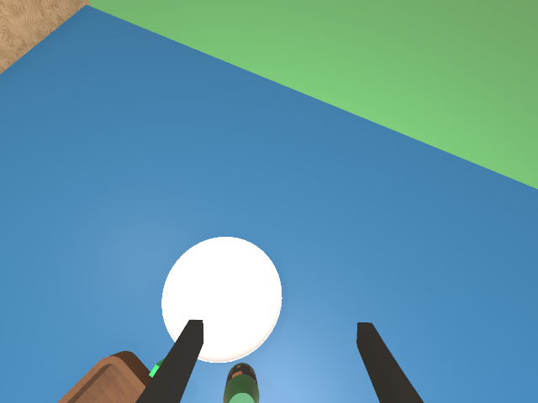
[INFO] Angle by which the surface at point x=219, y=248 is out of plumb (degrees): 61 deg
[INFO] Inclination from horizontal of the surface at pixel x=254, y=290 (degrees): 0 deg
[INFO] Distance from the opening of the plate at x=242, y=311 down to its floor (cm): 1.6 cm
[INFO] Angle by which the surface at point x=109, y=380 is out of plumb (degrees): 90 deg
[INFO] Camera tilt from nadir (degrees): 23 deg
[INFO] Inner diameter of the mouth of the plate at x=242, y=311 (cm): 18.8 cm
